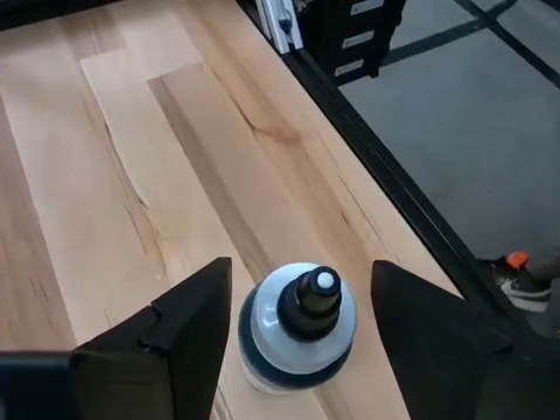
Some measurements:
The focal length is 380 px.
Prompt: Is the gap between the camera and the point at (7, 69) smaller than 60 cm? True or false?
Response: True.

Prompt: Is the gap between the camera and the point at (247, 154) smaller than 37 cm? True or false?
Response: True.

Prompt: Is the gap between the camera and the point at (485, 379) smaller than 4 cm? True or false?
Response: False.

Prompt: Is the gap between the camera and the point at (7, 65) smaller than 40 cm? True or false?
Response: True.

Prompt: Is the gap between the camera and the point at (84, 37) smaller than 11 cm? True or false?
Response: False.

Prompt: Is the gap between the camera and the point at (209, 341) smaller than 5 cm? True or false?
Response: False.

